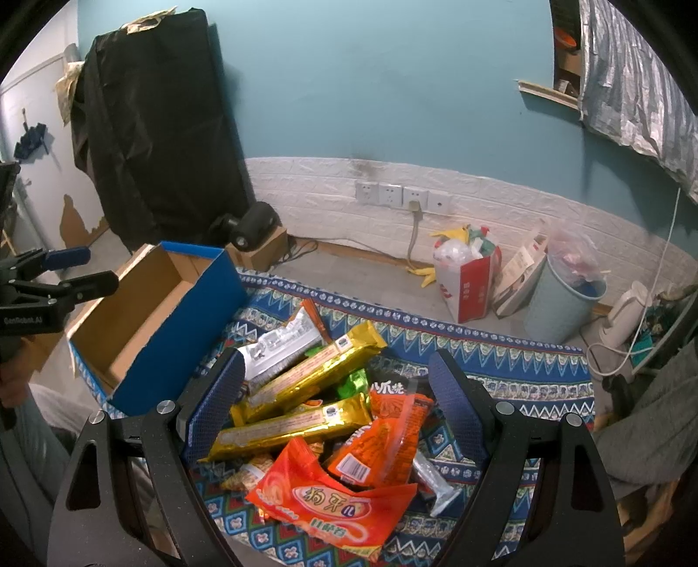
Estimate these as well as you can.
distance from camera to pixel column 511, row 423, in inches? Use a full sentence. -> The camera sees pixel column 511, row 423 at a depth of 2.4 inches.
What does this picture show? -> A pile of colourful snack packets lies on a patterned cloth beside an open box, with two dark gripper jaws in front and a room with a light blue wall behind.
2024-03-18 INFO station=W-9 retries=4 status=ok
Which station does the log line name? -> The log line names station W-9.
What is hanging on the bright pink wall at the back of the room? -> The wall is light blue, not pink.
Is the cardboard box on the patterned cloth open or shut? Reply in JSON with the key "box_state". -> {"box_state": "open"}
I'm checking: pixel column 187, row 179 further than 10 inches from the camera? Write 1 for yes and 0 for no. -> 1
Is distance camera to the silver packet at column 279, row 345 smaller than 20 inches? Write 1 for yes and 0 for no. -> 1
